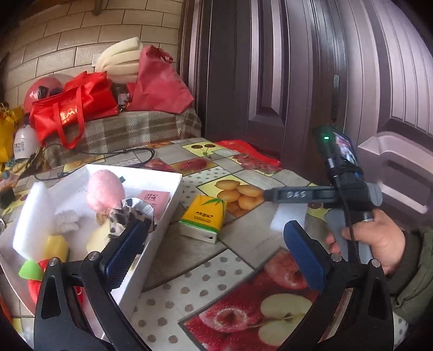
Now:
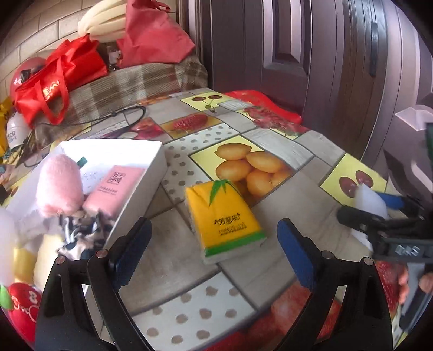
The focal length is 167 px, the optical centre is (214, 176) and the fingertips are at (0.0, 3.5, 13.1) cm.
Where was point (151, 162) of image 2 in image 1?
[177, 187]
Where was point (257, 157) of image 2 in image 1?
[244, 188]
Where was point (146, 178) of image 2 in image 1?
[175, 195]
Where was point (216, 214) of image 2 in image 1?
[219, 214]
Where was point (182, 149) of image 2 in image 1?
[191, 183]
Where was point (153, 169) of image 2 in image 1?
[177, 192]
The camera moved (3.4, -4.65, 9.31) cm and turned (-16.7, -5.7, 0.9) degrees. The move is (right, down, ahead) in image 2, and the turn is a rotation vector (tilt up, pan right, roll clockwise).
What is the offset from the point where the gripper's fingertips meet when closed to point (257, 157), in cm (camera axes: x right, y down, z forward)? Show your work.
Match in image 1: (244, 188)
Lens distortion: small
Corrected for the turn = (244, 188) rotated by (16.7, 5.7, -0.9) degrees = (262, 138)
Disparity in y = 138 − 157 = -19 px
Pixels from centre = 138 − 176 = -38 px
Depth = (focal length × move down − pixels from centre × move ahead) ÷ disparity = (167 × (-4.65) − (-38) × 9.31) ÷ (-19) = (-776.55 − (-353.78)) ÷ (-19) = -422.77 ÷ (-19) = 22.3 cm
Right of the camera ≈ 5.9 cm
Down from the camera ≈ -2.6 cm
Offset = (right, down, depth) − fingertips = (5.9, -2.6, 22.3) − (0.0, 3.5, 13.1) = (5.9, -6.1, 9.2) cm
Between the fingers? no
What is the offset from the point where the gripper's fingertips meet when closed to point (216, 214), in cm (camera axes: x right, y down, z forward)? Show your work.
Match in image 1: (219, 214)
Lens distortion: small
Corrected for the turn = (219, 214) rotated by (16.7, 5.7, -0.9) degrees = (236, 165)
Disparity in y = 165 − 214 = -49 px
Pixels from centre = 165 − 176 = -11 px
Depth = (focal length × move down − pixels from centre × move ahead) ÷ disparity = (167 × (-4.65) − (-11) × 9.31) ÷ (-49) = (-776.55 − (-102.41)) ÷ (-49) = -674.14 ÷ (-49) = 13.8 cm
Right of the camera = (x − centre x) × depth ÷ focal length = (216 − 214) × 13.8 ÷ 167 = 0.2 cm
Down from the camera = (y − centre y) × depth ÷ focal length = (214 − 176) × 13.8 ÷ 167 = 3.1 cm
Offset = (right, down, depth) − fingertips = (0.2, 3.1, 13.8) − (0.0, 3.5, 13.1) = (0.2, -0.4, 0.7) cm
Between the fingers? maybe
